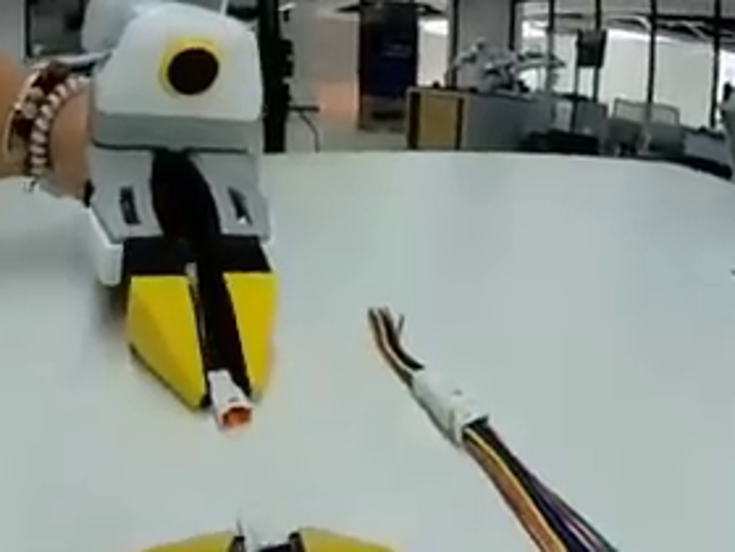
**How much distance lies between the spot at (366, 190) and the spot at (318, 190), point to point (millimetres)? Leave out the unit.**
44

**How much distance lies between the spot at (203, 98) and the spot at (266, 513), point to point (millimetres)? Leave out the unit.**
175

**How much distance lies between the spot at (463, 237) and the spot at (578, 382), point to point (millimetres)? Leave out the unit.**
192

